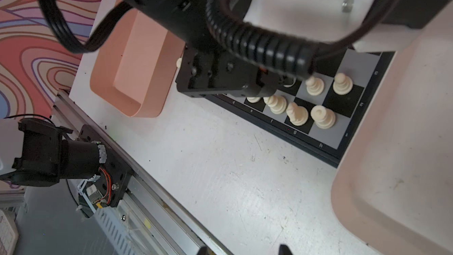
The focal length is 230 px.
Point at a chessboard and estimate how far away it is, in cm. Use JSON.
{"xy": [326, 143], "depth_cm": 20.6}
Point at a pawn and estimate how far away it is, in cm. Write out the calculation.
Pixel: (324, 116)
Edge pixels: (310, 111), (334, 123)
Span in the image = √((334 - 310)² + (123 - 111)²) = 27 px
Real span ≈ 2.4 cm
Distance = focal length × real span / span in the image = 230 × 2.4 / 27 = 20.4 cm
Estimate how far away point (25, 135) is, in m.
0.320
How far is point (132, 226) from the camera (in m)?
0.357
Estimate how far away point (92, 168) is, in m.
0.399
